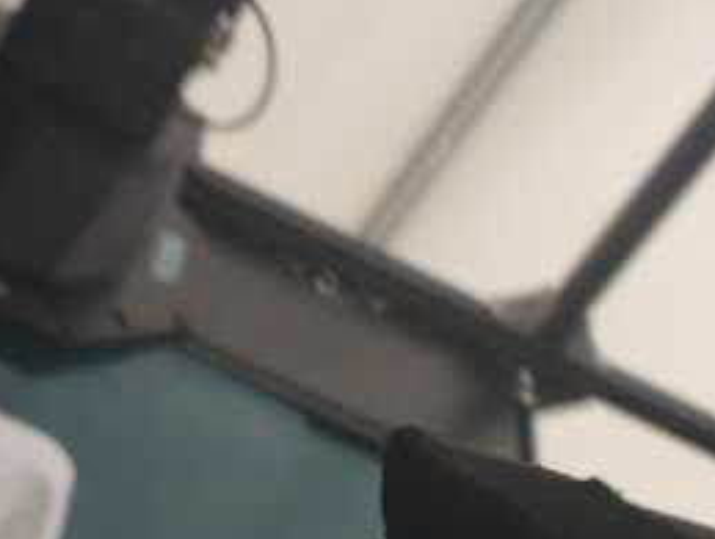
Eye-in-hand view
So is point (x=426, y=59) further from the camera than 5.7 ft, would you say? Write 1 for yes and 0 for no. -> 0
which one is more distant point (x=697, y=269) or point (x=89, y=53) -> point (x=697, y=269)
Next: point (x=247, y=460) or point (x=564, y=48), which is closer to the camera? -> point (x=247, y=460)
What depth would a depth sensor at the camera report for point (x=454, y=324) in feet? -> 3 ft
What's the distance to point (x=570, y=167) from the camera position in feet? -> 5 ft
